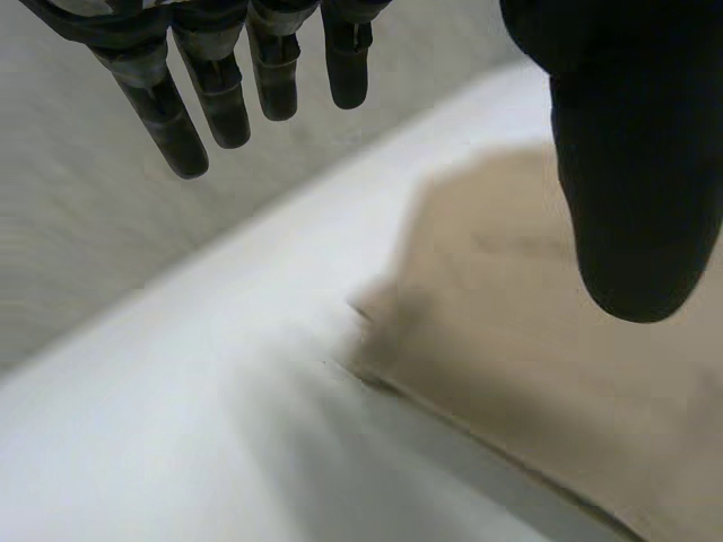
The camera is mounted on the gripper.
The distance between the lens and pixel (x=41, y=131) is 502 millimeters.
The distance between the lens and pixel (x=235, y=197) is 639 millimeters.
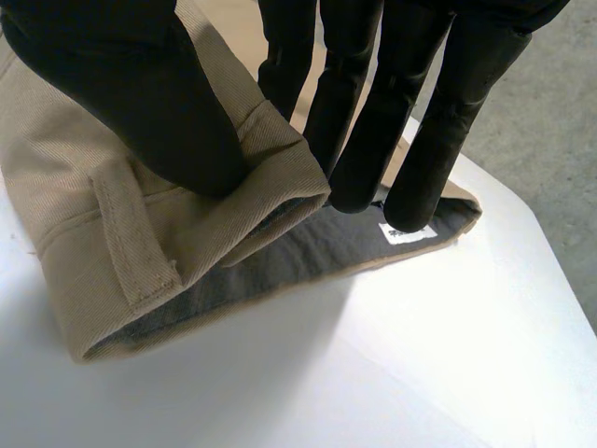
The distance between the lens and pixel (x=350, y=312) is 175 millimeters.
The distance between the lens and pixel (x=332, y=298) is 175 millimeters.
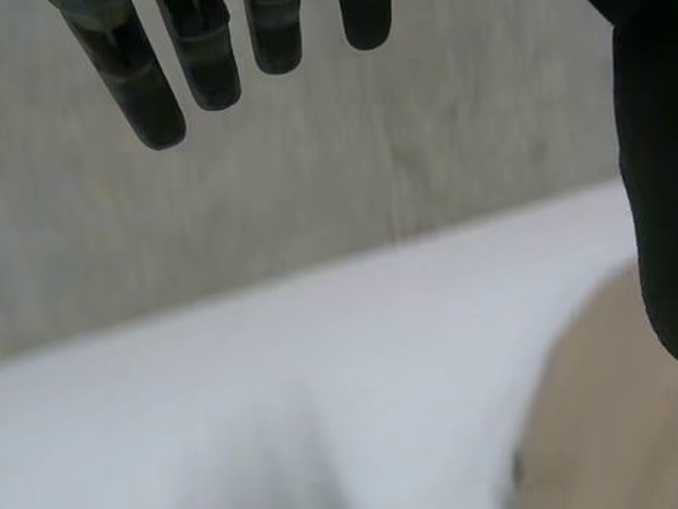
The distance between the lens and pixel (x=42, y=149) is 622 millimeters.
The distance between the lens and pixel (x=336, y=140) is 688 millimeters.
